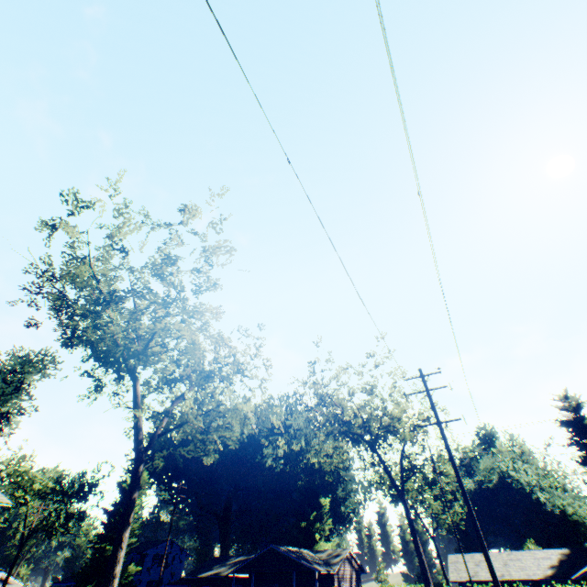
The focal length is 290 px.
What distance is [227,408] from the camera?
20.2 m

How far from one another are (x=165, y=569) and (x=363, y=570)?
126ft

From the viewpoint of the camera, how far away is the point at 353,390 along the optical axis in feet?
139

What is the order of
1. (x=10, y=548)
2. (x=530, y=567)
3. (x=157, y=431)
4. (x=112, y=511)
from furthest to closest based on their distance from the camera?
1. (x=10, y=548)
2. (x=112, y=511)
3. (x=530, y=567)
4. (x=157, y=431)

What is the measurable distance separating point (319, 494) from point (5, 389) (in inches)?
2231

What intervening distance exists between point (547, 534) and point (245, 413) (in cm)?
5940

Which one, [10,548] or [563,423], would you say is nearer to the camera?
[563,423]

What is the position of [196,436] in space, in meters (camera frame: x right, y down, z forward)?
(-5.60, 8.25, 16.98)

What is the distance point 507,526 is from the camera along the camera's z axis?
5169 centimetres

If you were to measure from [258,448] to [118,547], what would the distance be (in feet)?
164

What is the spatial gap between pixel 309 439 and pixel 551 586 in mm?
37997

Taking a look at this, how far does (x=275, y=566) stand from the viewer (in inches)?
1251

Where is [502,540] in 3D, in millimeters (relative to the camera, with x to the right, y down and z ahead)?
(50965, 60374, 71688)

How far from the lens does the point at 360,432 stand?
1615 inches

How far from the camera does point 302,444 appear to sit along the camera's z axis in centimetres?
6278

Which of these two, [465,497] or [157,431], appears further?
[157,431]

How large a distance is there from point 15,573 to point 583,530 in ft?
424

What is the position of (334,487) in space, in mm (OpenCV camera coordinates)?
(8943, 42507, 64312)

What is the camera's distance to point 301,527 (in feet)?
173

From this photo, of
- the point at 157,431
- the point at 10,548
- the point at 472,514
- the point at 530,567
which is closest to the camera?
the point at 472,514

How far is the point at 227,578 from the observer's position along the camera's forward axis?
37.4m

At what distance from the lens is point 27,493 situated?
4816 cm

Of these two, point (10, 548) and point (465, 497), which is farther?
point (10, 548)
